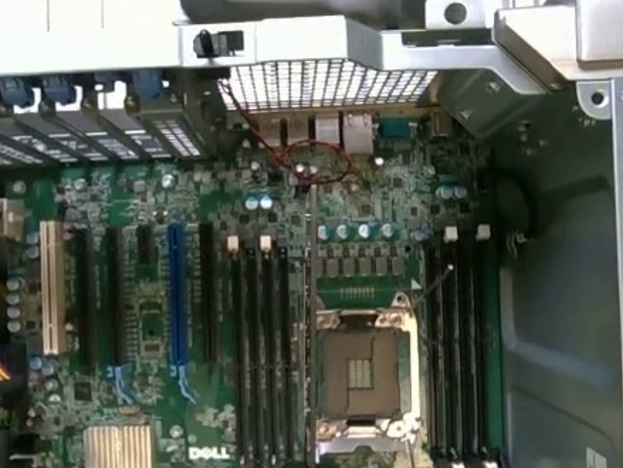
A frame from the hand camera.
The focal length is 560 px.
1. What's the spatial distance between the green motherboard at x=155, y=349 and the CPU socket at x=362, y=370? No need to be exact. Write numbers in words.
Fourteen centimetres.
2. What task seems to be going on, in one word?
Assembly
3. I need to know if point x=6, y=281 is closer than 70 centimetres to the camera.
Yes.
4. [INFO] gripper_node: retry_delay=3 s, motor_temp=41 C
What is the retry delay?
3 s
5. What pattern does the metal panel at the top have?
It has a grid of many small holes, like a mesh.
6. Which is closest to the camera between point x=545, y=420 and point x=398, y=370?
Point x=545, y=420.
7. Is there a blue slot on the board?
Yes, there is a long blue slot on the left half of the board.
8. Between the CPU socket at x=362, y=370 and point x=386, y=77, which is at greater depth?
The CPU socket at x=362, y=370.
